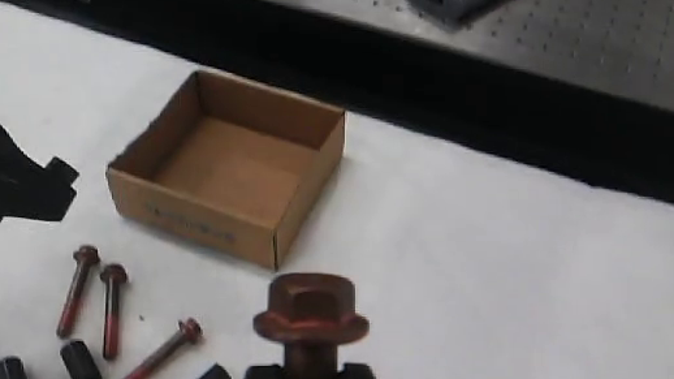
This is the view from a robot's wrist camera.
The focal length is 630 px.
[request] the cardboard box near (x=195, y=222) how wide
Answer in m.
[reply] Approximately 0.162 m.
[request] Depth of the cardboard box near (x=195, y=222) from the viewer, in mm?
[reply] I'd estimate 500 mm.
